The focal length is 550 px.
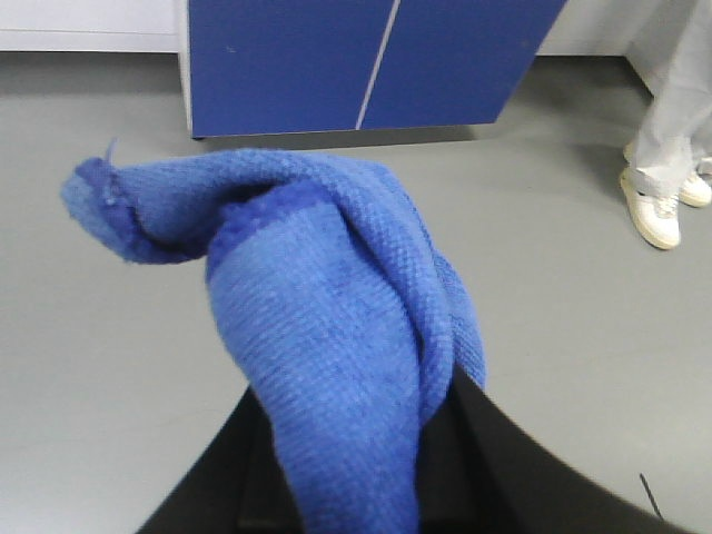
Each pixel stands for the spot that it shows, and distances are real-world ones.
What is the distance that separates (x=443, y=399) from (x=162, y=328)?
1068mm

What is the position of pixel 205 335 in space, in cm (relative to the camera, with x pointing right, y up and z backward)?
(-29.4, -17.3, -109.7)

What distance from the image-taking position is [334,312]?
0.083 meters

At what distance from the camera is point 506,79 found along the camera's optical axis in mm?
1404

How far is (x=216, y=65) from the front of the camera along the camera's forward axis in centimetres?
112.8

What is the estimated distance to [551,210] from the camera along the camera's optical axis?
1529 millimetres

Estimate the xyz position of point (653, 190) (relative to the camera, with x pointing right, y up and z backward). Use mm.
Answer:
(825, 157, -1540)

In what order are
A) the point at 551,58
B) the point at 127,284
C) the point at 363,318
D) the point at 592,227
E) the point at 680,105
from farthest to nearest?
the point at 551,58 > the point at 592,227 > the point at 680,105 > the point at 127,284 > the point at 363,318

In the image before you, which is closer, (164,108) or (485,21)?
(485,21)

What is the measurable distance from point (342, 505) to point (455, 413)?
0.027 meters

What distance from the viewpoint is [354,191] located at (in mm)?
97

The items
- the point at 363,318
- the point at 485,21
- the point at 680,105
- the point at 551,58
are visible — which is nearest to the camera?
the point at 363,318

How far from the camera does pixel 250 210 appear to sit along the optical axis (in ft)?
0.315

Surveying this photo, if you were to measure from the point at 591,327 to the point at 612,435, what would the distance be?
0.256 metres

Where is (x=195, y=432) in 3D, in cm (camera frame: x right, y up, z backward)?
(-28.2, -32.8, -99.1)

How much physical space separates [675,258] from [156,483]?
55.22 inches

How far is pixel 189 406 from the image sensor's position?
101.4 centimetres

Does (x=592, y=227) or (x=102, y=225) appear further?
(x=592, y=227)

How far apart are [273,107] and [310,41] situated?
18.5 centimetres

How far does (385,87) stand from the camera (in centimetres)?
130.8

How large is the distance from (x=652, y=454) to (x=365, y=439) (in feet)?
4.368

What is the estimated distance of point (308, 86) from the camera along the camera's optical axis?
4.055 feet

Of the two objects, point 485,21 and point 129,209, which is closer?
point 129,209
